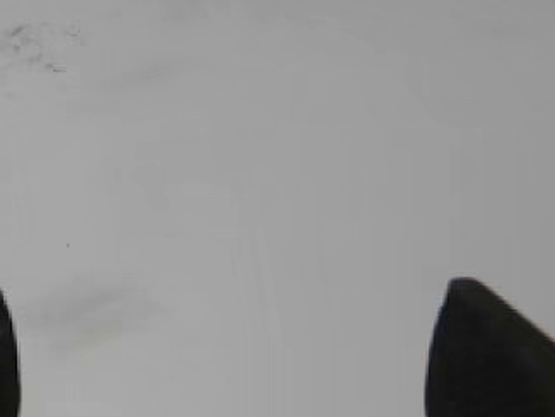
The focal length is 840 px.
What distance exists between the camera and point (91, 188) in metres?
0.42

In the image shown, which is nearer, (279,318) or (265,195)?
(279,318)

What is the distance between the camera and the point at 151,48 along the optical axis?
18.62 inches

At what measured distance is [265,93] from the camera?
1.484 feet

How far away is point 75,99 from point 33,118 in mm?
25

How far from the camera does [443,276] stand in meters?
0.39

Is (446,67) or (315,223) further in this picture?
(446,67)

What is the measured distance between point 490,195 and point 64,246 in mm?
207

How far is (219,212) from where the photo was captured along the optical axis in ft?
1.33

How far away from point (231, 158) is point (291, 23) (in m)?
0.10

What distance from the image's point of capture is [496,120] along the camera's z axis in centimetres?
43.9

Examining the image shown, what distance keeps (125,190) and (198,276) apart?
6.3 centimetres

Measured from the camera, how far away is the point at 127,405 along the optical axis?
0.35m

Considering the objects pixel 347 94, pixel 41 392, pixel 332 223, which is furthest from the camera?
pixel 347 94

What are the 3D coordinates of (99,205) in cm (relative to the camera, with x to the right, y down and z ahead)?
(-8.8, -0.1, 41.0)

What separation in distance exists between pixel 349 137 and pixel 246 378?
0.465 feet

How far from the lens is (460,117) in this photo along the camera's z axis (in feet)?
1.45

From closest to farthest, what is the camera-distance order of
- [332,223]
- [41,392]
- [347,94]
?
[41,392] < [332,223] < [347,94]

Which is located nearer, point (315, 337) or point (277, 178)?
point (315, 337)

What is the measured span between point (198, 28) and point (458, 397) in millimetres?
397

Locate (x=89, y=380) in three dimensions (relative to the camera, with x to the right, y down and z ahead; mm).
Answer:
(-80, 73, 358)

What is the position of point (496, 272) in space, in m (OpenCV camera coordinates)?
(0.099, 0.029, 0.387)

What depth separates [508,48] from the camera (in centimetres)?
46.8
